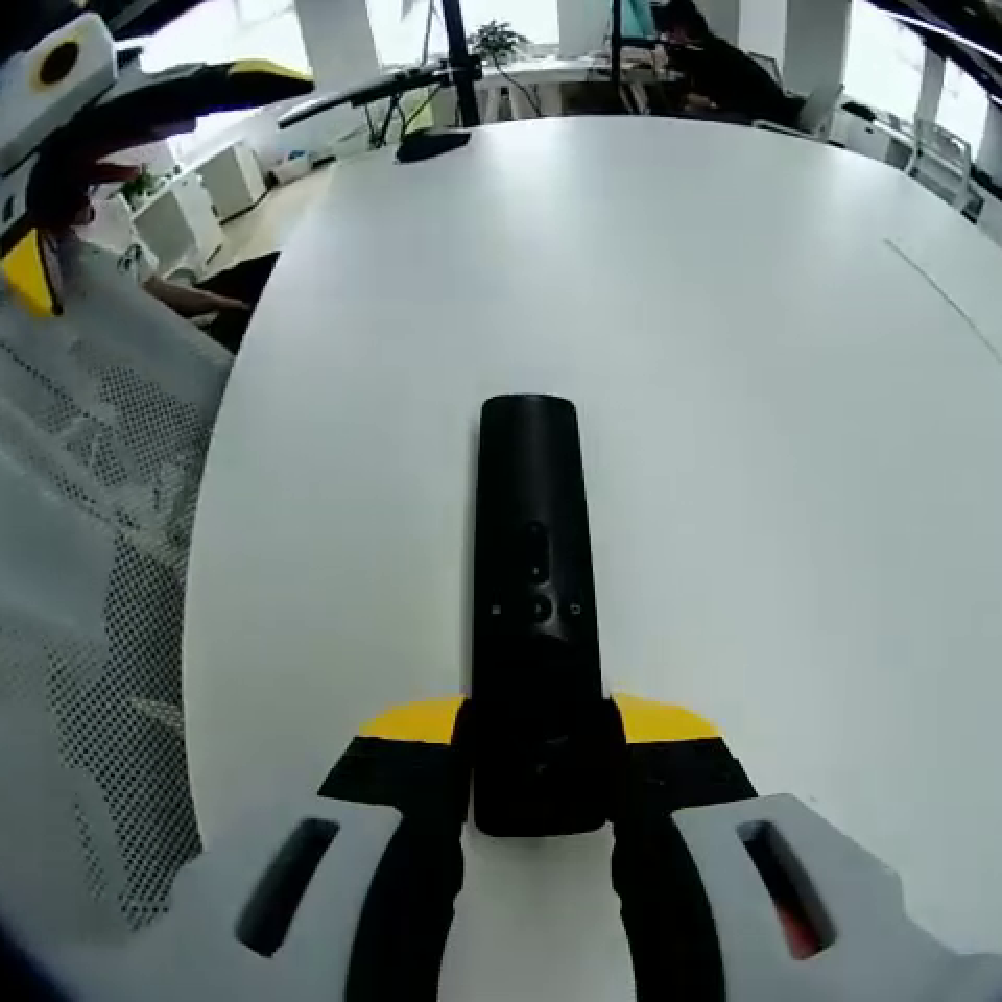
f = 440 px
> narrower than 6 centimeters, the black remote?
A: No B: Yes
B: Yes
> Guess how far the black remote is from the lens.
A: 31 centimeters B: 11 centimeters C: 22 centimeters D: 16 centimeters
B: 11 centimeters
